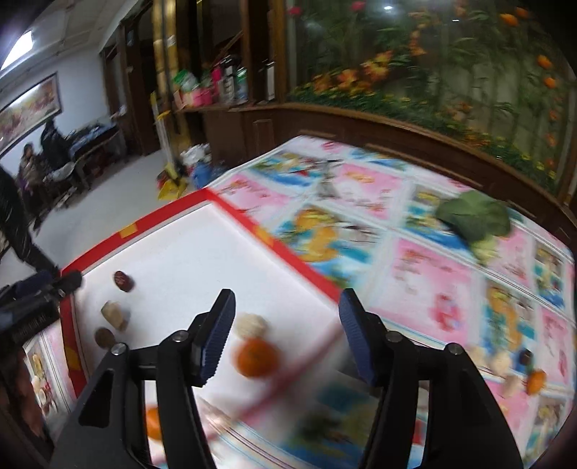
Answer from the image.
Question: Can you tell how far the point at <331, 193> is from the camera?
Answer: I'd estimate 34.1 centimeters.

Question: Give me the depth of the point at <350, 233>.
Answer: About 27.4 centimeters.

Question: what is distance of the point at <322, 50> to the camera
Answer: Estimated at 88.0 centimeters.

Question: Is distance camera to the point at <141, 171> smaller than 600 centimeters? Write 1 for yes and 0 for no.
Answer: 1

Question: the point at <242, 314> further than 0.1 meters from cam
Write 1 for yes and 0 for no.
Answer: 1

